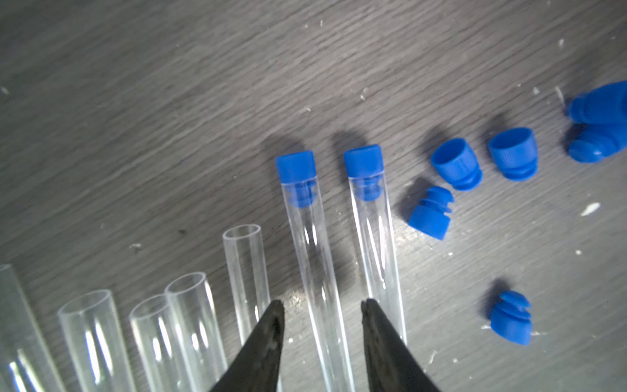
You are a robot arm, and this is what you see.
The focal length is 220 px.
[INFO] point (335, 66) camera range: 9 centimetres.
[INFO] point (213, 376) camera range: 11 centimetres.
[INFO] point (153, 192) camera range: 9 centimetres.
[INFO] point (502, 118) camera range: 10 centimetres.
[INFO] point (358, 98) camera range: 9 centimetres.
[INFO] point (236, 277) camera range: 10 centimetres.
